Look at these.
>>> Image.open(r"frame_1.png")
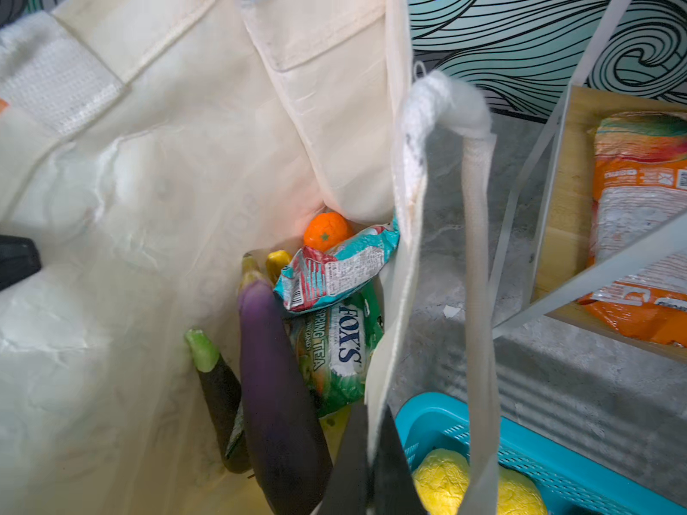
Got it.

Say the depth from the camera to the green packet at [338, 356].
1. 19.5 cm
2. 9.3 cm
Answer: 1
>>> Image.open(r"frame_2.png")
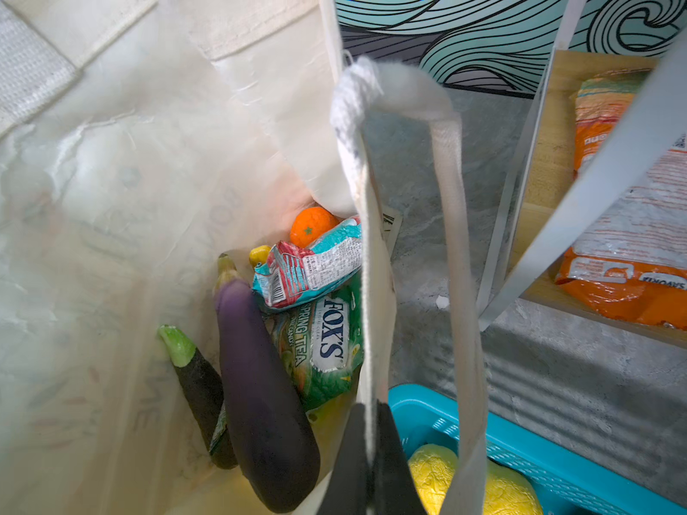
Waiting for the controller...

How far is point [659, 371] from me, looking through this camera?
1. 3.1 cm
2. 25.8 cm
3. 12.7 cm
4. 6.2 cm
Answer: 2
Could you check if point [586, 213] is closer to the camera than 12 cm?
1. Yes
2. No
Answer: 1
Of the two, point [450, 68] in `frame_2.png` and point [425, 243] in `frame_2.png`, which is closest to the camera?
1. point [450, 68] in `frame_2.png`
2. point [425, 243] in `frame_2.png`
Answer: 2
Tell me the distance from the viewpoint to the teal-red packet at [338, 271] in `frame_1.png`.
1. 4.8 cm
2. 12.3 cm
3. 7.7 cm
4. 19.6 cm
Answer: 4
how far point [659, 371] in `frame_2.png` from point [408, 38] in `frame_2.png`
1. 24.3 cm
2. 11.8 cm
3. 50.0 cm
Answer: 3
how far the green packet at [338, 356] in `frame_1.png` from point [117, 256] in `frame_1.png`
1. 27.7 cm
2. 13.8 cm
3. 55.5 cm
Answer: 2
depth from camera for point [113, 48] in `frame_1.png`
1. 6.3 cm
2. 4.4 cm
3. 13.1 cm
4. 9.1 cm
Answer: 3
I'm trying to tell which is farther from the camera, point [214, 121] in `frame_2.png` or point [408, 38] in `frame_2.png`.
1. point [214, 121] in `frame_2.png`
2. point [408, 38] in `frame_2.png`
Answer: 2
